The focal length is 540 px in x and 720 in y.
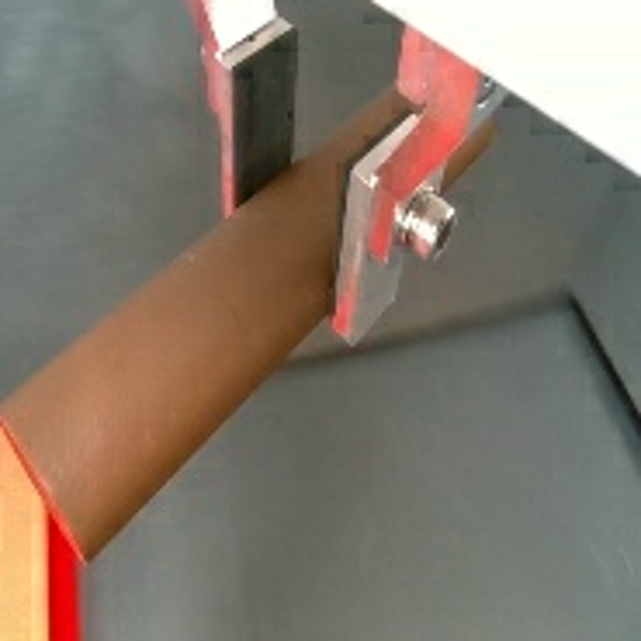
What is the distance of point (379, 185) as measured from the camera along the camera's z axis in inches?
4.49

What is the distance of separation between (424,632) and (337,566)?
0.049m

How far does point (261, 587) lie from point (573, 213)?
0.269 m

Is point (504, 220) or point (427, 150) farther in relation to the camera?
point (504, 220)

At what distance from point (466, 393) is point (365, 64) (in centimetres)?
16.1

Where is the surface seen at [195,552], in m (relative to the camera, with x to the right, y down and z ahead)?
(-0.066, 0.093, 0.280)

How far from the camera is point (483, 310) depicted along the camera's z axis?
14.51 inches

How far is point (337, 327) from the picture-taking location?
141mm

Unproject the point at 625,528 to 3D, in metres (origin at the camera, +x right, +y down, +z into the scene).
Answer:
(0.169, 0.087, 0.312)

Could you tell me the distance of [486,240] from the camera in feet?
1.184

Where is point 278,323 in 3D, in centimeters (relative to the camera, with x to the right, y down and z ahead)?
(-1.0, 0.1, 13.4)

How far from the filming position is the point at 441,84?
0.367ft

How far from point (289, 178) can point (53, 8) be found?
0.206 metres

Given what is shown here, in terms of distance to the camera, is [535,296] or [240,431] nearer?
[240,431]

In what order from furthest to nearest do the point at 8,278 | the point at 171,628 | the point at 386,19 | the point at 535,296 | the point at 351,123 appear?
the point at 535,296, the point at 386,19, the point at 8,278, the point at 171,628, the point at 351,123

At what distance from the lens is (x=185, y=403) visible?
116mm

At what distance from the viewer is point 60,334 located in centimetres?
30.0

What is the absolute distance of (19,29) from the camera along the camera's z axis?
276mm

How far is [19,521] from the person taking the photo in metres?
0.228

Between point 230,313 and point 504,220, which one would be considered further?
point 504,220

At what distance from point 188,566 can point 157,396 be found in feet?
0.616

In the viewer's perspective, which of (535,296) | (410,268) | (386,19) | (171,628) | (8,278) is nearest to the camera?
(171,628)

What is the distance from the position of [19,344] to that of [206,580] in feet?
0.481
